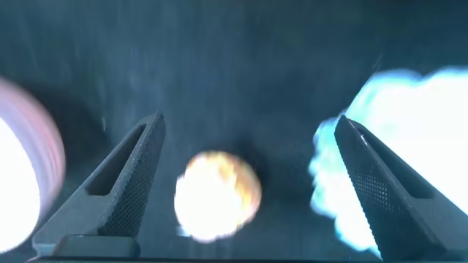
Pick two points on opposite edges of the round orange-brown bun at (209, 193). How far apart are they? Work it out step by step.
Physical size ≈ 7.3 cm
Endpoints: (182, 175), (249, 220)
Apparent size = √((249 − 182)² + (220 − 175)²) = 81 px
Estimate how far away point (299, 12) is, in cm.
18.4
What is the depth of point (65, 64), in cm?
20.9
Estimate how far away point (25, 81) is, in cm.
21.7
